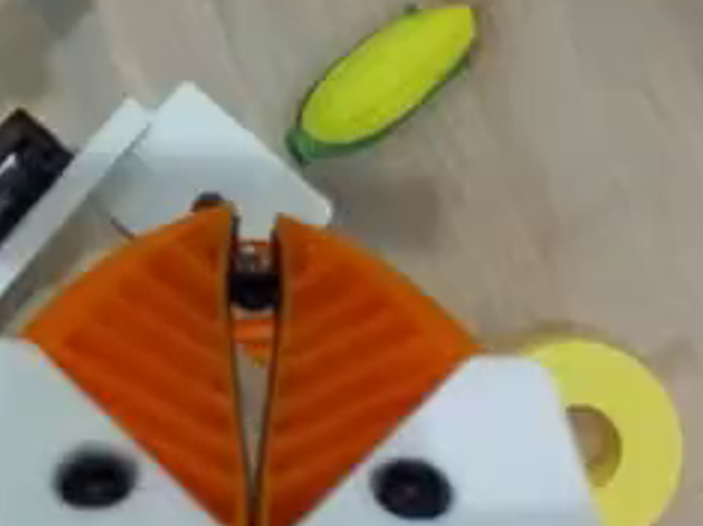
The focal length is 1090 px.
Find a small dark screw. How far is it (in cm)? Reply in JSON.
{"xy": [97, 473], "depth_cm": 13.0}
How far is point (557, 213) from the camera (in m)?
0.461
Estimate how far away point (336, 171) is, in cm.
45.6
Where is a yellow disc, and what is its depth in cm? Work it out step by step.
Pixel: (614, 395)
Endpoints: (581, 339), (659, 516)
Apparent span = sqrt((659 - 581)**2 + (516 - 339)**2) = 193 px
Physical span ~ 8.0 cm
Depth = focal length * physical span / apparent span = 1090 * 8.0 / 193 = 45.2 cm
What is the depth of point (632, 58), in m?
0.463
